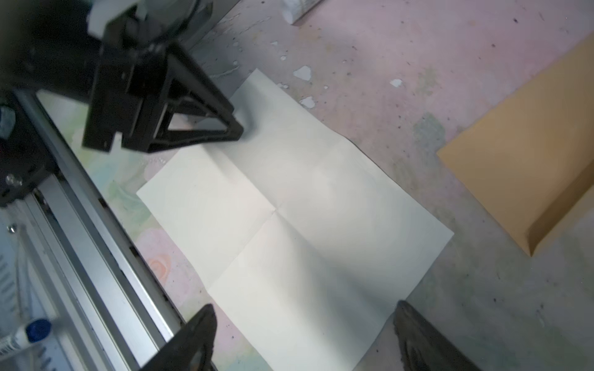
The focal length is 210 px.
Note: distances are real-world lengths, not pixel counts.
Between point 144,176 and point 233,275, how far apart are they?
0.144 meters

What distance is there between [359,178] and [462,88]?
0.454ft

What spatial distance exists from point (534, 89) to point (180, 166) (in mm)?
366

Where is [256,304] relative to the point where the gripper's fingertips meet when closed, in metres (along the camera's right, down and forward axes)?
(-0.040, 0.043, 0.095)

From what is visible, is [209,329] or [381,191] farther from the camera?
[381,191]

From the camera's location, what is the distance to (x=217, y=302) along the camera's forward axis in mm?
194

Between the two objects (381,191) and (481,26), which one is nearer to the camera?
(381,191)

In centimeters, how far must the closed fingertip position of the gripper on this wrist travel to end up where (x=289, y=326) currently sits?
10.6

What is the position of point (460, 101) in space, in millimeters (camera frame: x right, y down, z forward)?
(159, -87, 209)

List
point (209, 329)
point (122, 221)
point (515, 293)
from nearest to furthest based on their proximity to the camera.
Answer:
point (209, 329) → point (515, 293) → point (122, 221)

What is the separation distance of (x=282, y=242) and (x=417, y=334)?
13.7cm

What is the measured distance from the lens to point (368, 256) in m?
0.188

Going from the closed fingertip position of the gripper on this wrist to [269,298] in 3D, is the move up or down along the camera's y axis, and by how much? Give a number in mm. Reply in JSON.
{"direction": "down", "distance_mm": 38}

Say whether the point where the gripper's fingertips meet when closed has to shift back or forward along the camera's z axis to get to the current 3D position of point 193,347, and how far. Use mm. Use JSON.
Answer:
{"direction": "back", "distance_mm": 20}

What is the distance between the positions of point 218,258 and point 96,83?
0.485 feet

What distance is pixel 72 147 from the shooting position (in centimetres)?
24.8

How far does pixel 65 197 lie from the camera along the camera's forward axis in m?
0.235

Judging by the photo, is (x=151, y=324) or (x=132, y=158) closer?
(x=151, y=324)

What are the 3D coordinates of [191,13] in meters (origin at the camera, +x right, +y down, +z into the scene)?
(-0.127, -0.195, 0.240)

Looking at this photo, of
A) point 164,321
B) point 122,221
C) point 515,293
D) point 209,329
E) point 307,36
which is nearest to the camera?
point 209,329

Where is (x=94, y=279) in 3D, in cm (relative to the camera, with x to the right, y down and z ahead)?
(-21.0, 8.0, 21.2)

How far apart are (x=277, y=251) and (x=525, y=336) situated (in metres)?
0.210

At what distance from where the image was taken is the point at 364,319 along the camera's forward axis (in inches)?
7.01

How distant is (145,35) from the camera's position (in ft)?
0.441

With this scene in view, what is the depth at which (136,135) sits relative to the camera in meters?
0.142

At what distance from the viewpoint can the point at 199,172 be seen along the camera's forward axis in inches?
8.79

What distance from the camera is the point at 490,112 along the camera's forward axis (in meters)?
0.203
